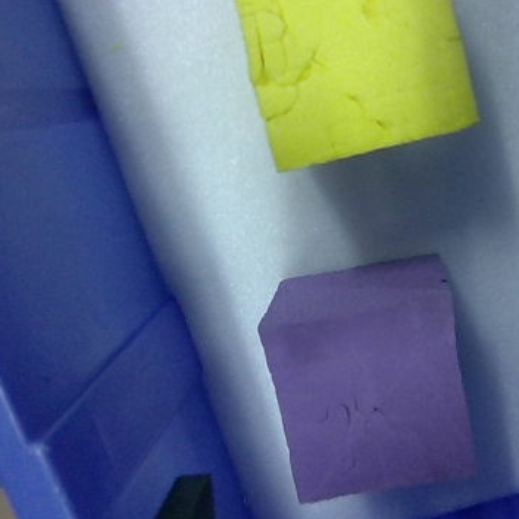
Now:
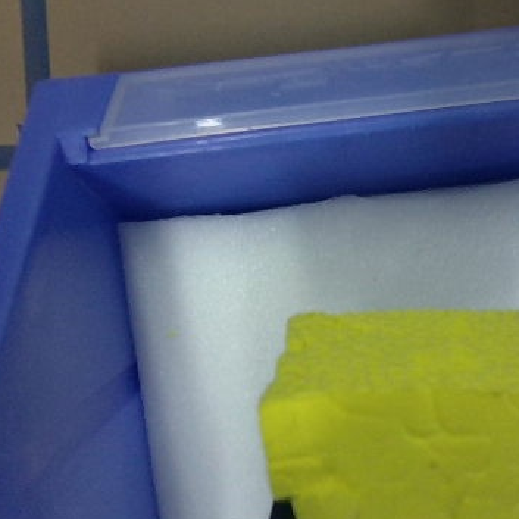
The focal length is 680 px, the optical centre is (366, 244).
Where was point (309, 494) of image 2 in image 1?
moved
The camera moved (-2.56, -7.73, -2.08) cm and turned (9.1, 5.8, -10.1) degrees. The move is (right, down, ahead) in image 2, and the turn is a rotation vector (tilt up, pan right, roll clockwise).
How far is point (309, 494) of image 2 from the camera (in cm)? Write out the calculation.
Match in image 1: it moved, so can't triangulate
Depth: about 12.2 cm
